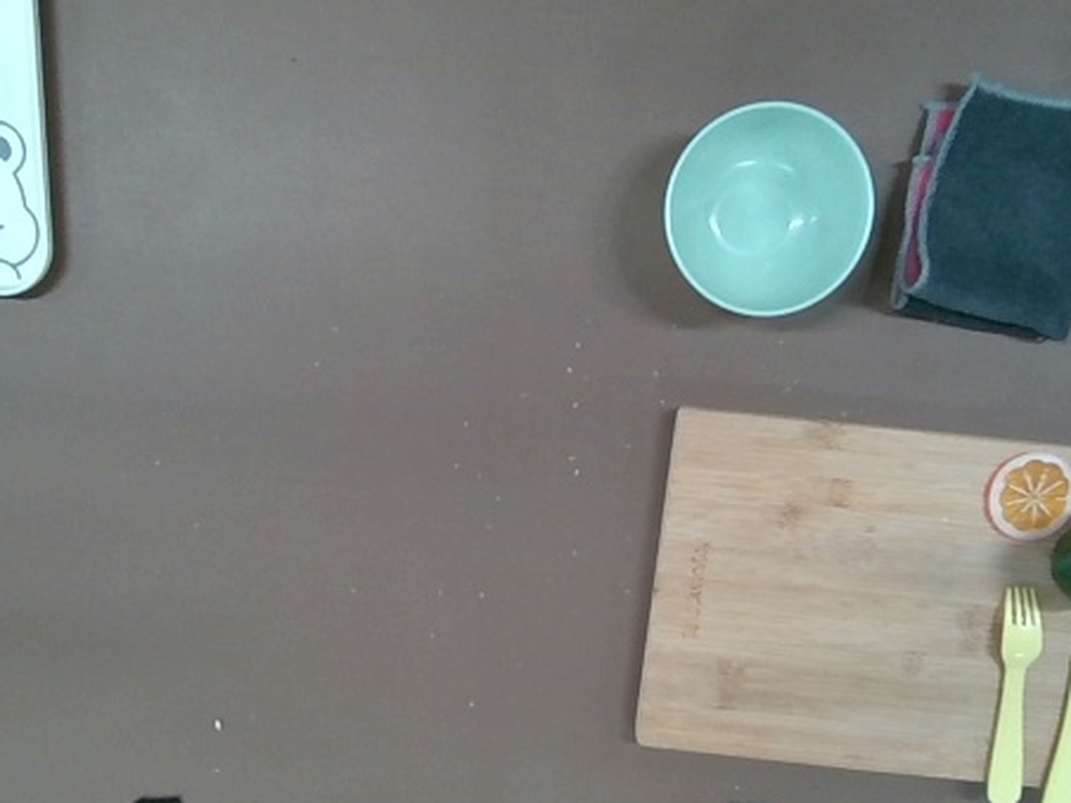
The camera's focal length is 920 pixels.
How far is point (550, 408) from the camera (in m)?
0.614
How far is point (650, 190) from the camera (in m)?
0.583
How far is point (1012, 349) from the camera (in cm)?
59.0
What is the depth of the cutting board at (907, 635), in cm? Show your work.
Actual size ≈ 23.9 cm
Edge pixels: (892, 774), (929, 435)
Apparent size = √((929 − 892)² + (774 − 435)²) = 341 px
Distance from the camera = focal length × actual size / apparent size = 920 × 23.9 / 341 = 64.5 cm
